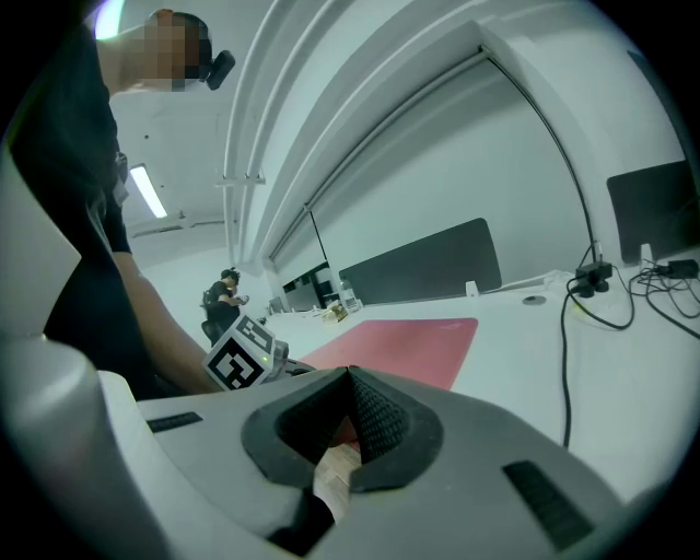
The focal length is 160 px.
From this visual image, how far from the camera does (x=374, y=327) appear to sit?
58.8 centimetres

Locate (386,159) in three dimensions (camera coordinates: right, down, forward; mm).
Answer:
(220, -741, 852)

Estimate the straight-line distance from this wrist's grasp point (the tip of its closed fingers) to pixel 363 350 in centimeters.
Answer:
36.6

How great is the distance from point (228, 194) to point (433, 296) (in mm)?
1839

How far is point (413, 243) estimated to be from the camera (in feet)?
2.033

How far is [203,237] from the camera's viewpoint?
3157 mm

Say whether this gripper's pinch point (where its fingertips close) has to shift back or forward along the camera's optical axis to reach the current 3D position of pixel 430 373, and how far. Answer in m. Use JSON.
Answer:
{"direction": "forward", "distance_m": 0.151}

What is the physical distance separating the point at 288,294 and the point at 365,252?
3.737 feet

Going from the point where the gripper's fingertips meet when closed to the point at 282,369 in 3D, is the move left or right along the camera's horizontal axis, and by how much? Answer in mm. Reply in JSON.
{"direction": "left", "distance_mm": 87}

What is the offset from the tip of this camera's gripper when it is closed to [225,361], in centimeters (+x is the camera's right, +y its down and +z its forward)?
(-12.7, 3.3, 3.7)

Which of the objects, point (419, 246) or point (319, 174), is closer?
point (419, 246)

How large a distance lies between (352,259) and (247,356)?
1.222m

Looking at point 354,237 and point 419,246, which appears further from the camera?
point 354,237

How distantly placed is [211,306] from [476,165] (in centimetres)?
186.4

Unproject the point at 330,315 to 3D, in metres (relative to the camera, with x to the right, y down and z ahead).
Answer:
(-0.100, 0.174, 0.845)

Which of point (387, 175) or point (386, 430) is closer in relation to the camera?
point (386, 430)

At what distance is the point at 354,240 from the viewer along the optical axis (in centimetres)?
125.5

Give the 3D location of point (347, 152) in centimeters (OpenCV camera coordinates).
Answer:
(-2.1, -92.9, 101.0)

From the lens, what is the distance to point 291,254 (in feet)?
7.297

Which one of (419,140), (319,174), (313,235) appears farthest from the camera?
(313,235)

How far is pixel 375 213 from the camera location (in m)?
1.040

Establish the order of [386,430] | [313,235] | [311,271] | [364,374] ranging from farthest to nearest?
[311,271]
[313,235]
[364,374]
[386,430]

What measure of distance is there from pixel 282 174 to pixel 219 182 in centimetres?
54.5

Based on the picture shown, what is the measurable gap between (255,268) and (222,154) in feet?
7.445

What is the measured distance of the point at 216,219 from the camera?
3.242 m

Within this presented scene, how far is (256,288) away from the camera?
3.196 meters

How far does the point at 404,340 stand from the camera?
0.415m
